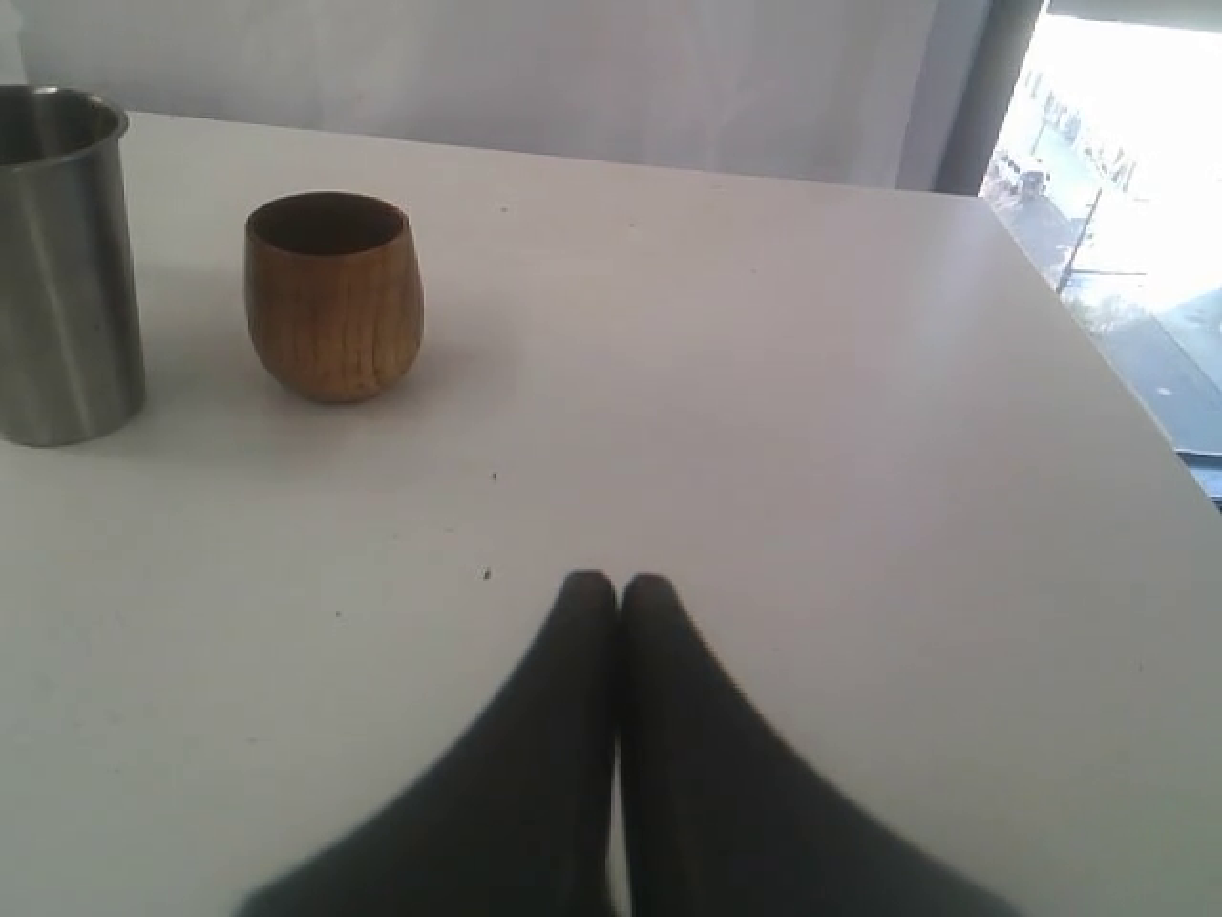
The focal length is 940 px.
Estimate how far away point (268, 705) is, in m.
0.312
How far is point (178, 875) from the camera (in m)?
0.264
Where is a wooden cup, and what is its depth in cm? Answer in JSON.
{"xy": [333, 272], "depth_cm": 41.1}
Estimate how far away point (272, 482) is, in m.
0.403
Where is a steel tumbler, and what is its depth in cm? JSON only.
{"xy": [69, 323], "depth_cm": 37.5}
